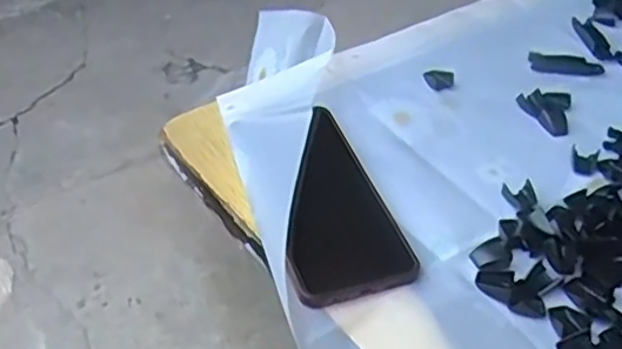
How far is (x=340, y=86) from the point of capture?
0.562m

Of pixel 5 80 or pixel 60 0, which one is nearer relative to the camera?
pixel 5 80

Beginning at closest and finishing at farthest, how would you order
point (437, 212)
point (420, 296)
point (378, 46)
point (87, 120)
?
point (420, 296) < point (437, 212) < point (378, 46) < point (87, 120)

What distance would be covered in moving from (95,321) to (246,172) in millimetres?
554

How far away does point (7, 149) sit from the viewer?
3.674 ft

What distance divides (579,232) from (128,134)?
34.38 inches

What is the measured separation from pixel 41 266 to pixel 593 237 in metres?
0.767

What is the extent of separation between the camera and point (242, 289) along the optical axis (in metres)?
0.978

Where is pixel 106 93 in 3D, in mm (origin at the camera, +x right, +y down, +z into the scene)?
(-351, -139, 1236)

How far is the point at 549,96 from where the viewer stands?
0.581 meters

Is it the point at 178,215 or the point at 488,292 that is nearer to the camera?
the point at 488,292

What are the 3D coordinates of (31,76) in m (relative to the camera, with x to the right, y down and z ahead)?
(-0.480, -0.167, 1.235)

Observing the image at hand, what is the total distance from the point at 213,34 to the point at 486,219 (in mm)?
1020

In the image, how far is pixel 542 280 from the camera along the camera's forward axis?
44.4 cm

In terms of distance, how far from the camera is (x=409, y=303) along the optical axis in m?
0.424

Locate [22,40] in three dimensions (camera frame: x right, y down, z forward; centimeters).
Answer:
(-52.0, -24.2, 130.0)

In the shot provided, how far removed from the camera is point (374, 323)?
1.365ft

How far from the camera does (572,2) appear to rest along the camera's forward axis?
68.9cm

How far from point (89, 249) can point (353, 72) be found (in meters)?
0.581

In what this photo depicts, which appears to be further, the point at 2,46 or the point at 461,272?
the point at 2,46

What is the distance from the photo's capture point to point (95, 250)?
1008mm

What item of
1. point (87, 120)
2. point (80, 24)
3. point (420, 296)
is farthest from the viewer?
point (80, 24)

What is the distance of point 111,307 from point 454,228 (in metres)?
0.628
